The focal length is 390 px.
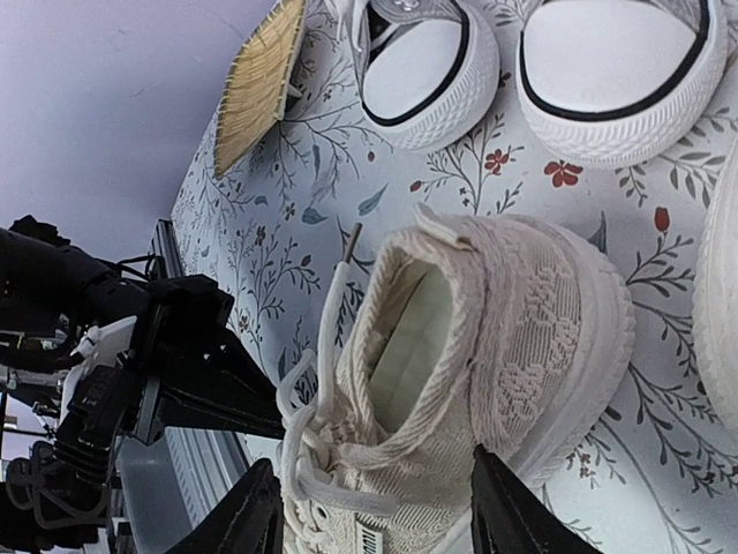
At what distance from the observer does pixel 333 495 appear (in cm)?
10.1

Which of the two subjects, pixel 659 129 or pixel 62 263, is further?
pixel 62 263

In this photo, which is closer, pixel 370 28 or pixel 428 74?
pixel 428 74

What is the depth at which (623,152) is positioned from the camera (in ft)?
0.350

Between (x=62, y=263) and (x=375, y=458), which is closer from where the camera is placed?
(x=375, y=458)

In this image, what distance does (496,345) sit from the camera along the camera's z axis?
8.6cm

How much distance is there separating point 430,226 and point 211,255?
382 millimetres

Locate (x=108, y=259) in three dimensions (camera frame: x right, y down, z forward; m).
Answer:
(-0.516, -0.030, 0.657)

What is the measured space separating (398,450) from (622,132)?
115 millimetres

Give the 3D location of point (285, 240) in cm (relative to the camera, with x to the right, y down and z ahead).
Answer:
(-6.6, -2.6, 29.8)

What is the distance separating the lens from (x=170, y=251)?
0.562m

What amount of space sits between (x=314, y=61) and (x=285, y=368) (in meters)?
0.282

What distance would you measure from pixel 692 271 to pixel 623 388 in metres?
0.049

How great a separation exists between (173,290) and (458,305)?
0.561 ft

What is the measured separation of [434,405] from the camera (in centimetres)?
8.8

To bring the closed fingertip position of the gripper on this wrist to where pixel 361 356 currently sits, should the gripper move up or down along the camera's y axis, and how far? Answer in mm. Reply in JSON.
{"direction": "up", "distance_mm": 28}

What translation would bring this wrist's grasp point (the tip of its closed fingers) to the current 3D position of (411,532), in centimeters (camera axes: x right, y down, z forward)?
(1.1, 2.7, 1.0)

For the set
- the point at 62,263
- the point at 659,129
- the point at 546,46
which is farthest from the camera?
the point at 62,263

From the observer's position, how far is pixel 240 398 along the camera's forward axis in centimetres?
20.0

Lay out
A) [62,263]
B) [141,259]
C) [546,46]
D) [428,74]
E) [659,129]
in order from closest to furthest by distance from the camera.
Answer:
[659,129] → [546,46] → [428,74] → [62,263] → [141,259]

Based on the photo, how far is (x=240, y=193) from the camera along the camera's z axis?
39.0 cm

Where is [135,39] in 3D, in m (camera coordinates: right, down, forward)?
(-0.382, -0.381, 0.481)

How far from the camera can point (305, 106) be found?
330 mm

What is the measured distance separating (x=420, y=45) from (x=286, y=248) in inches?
7.11

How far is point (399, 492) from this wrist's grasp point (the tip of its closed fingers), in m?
0.012

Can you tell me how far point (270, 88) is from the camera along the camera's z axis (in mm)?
382

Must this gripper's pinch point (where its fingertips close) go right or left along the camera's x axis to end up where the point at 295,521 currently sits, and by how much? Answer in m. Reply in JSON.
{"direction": "left", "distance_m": 0.034}
